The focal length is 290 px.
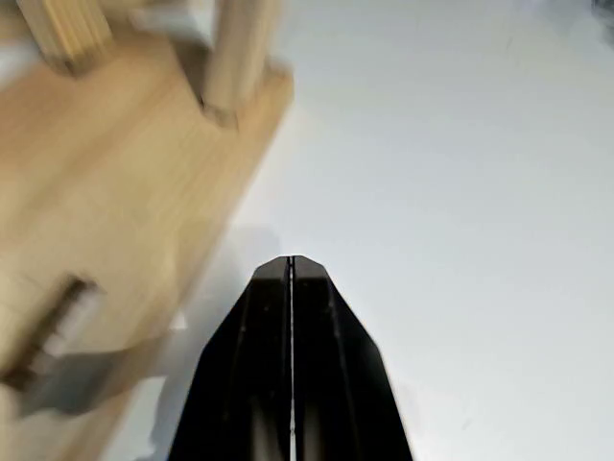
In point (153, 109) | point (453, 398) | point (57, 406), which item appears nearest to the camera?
point (57, 406)

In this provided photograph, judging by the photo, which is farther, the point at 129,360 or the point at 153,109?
the point at 153,109

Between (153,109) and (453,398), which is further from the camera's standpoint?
(153,109)

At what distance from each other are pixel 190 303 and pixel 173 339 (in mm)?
15

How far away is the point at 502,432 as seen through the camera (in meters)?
0.110

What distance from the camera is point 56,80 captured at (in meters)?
0.143

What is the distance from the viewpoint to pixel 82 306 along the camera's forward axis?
101 millimetres

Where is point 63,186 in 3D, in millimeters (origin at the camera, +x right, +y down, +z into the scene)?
(-91, -23, 113)

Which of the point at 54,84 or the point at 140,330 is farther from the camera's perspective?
the point at 54,84

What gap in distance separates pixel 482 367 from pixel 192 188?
14.8cm

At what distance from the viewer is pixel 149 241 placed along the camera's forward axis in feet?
0.390

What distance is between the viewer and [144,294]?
11.3 centimetres

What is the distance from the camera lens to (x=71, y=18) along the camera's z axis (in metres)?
0.148

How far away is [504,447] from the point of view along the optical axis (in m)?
0.108

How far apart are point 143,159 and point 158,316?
0.069 metres

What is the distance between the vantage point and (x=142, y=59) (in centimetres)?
16.3

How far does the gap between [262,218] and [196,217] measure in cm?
3.1

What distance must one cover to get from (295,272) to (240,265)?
52mm

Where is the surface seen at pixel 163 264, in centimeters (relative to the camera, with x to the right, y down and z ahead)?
(-5.6, 0.7, 12.0)

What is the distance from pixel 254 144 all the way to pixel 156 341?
0.108m

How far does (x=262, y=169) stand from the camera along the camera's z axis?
0.159m

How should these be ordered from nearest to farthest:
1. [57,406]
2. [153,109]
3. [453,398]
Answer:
[57,406], [453,398], [153,109]

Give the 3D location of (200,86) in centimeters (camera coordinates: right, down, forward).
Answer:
(-5.4, -8.6, 15.8)
